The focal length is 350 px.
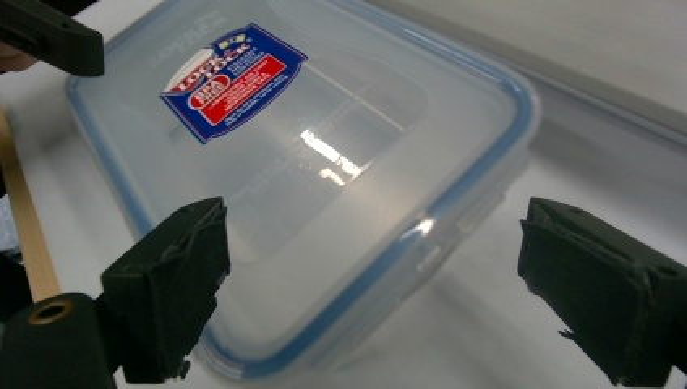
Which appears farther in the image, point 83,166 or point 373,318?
point 83,166

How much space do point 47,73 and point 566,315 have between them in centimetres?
43.0

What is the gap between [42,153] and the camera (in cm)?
27.1

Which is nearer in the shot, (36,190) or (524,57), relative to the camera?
(524,57)

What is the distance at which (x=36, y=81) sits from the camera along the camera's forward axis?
0.322 meters

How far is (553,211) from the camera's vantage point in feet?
0.261

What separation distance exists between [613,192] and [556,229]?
9.7 cm

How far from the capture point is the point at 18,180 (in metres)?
0.263

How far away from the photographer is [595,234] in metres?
0.070

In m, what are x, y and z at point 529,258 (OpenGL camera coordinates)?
(0.046, -0.015, -0.086)

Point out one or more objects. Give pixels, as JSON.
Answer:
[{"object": "container", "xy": [324, 162]}]

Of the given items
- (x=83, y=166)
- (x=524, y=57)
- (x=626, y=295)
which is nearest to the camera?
(x=626, y=295)

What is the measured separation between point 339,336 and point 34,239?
22.2cm

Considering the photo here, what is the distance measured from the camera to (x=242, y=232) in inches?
7.19

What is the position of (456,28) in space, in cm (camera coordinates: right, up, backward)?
(6.6, 9.7, -20.4)

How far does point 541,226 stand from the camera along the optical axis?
0.266ft

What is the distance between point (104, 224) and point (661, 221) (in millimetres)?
287

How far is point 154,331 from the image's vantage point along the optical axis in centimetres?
6.4
